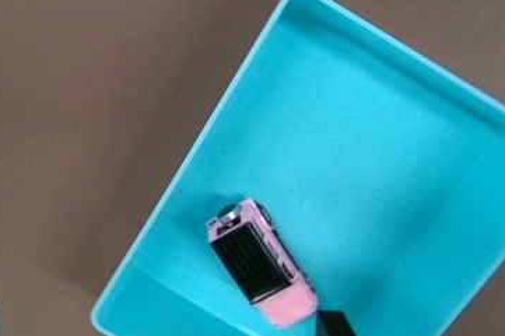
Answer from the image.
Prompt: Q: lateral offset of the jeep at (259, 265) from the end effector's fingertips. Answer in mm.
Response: Right 68 millimeters

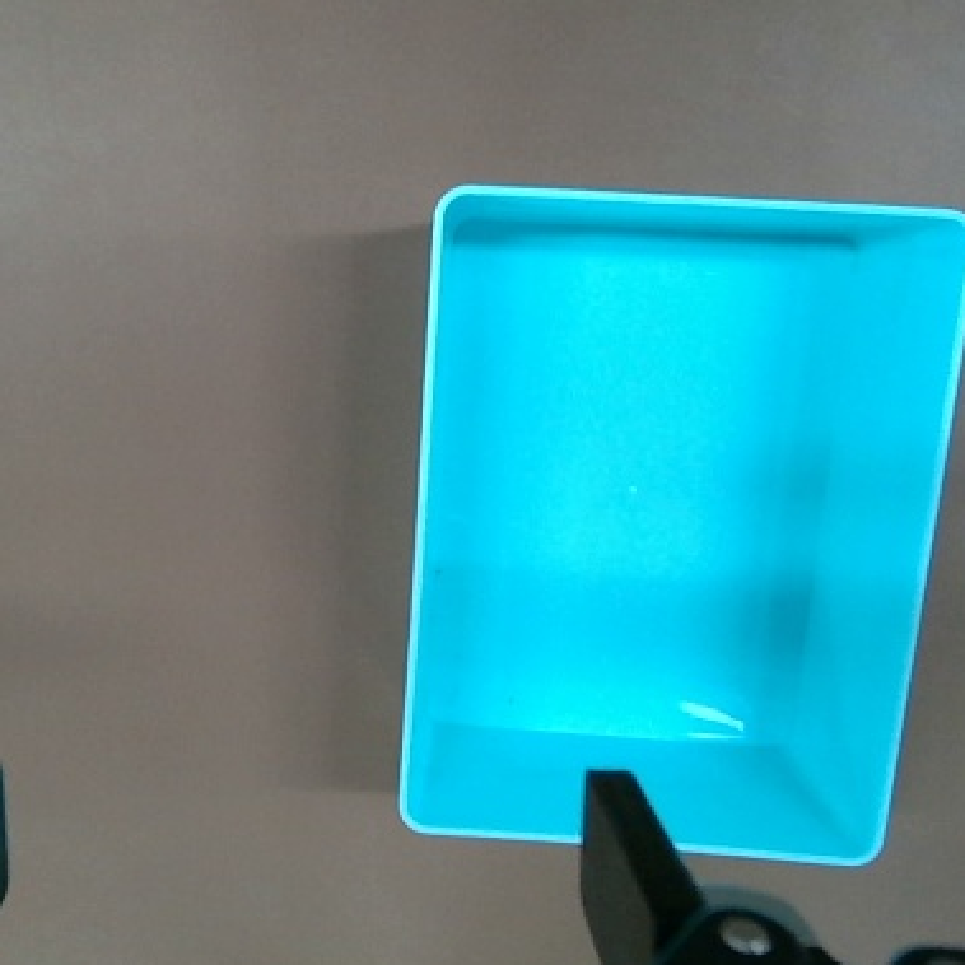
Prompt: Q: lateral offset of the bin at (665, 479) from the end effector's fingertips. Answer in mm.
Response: Right 182 millimeters

